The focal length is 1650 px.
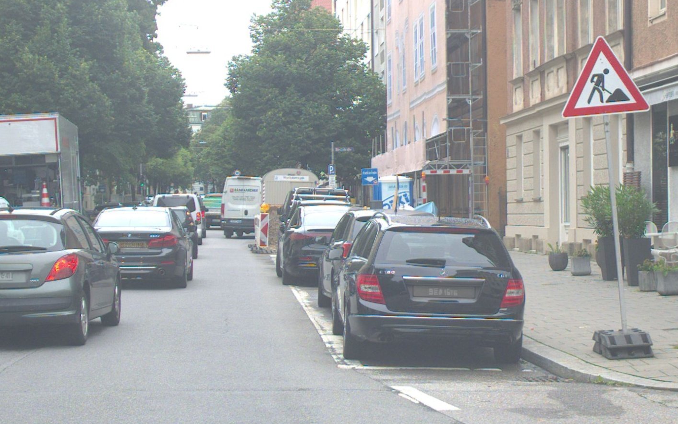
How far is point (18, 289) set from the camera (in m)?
16.9

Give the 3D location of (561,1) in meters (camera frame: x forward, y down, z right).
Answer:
(41.01, -5.20, 5.53)

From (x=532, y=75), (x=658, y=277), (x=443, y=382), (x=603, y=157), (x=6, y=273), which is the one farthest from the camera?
(x=532, y=75)

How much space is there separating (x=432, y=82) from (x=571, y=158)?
17325 mm

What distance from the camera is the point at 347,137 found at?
252 feet

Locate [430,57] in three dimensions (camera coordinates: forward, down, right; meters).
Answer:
(59.36, -5.51, 3.32)

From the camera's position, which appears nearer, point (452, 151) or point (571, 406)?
point (571, 406)

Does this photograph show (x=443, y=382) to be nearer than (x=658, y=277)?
Yes

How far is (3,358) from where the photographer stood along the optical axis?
52.7ft

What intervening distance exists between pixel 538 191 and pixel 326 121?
30.1 meters

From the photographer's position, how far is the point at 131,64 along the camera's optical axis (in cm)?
6152

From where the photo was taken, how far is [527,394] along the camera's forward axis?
1336 centimetres

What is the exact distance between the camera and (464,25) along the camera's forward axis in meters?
50.8

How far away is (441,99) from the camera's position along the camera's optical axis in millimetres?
55838

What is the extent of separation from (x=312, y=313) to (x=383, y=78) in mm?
55849

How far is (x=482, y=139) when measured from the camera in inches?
2208

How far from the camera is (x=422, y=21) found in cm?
6095

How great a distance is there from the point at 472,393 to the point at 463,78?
3788 centimetres

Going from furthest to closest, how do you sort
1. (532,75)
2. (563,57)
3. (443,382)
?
(532,75), (563,57), (443,382)

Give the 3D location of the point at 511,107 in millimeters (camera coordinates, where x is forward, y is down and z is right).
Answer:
(51016, -3215, 5329)

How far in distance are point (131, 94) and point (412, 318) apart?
154 ft

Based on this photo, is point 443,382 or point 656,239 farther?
point 656,239

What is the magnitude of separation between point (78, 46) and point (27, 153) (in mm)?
15052
